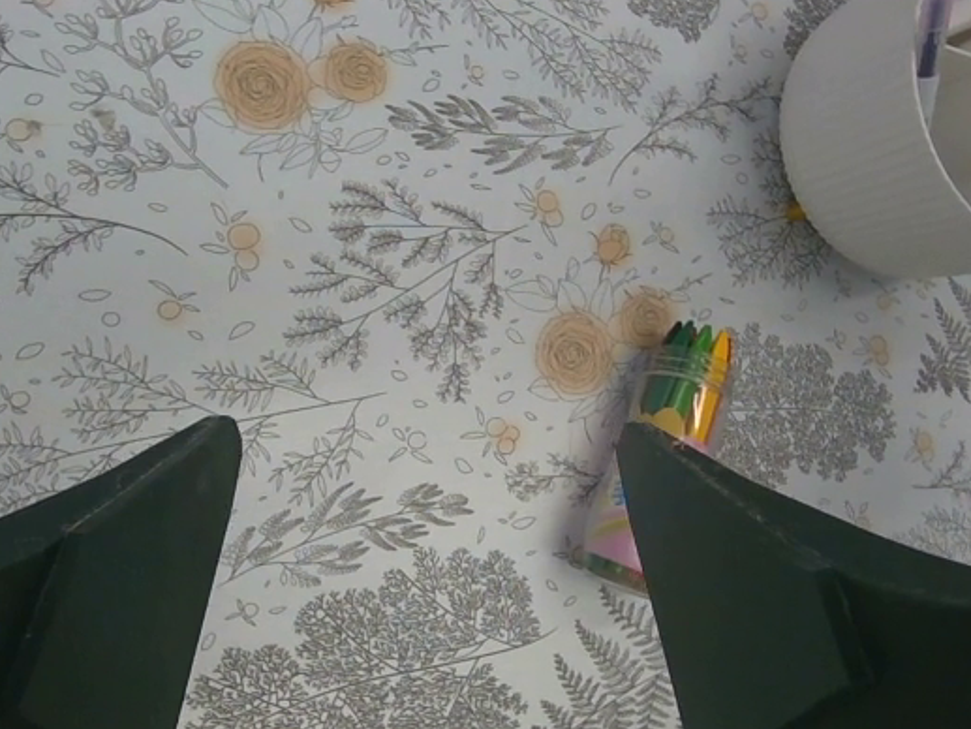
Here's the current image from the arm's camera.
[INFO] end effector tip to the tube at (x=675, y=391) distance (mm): 199
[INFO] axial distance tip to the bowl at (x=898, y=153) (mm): 170
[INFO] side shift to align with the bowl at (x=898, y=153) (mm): right 190
